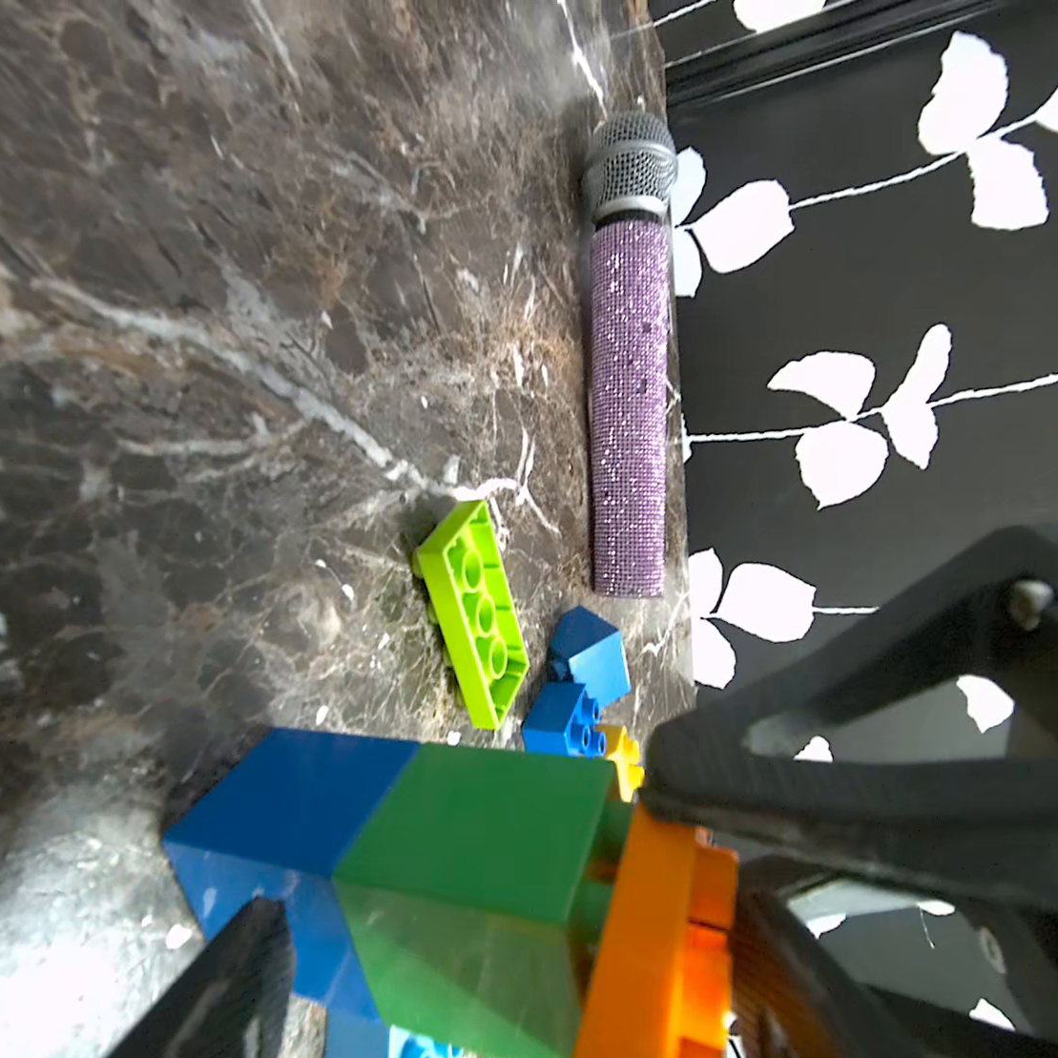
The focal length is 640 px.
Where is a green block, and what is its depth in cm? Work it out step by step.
Location: (461, 558)
Endpoints: (447, 517), (501, 721)
Span in the image = sqrt((501 - 447)^2 + (721 - 517)^2) = 211 px
Physical span: about 6.9 cm
Distance from the camera = focal length * physical span / span in the image = 640 * 6.9 / 211 = 20.9 cm
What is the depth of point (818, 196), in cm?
62.6
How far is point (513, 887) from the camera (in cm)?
8.8
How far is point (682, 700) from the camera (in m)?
0.575
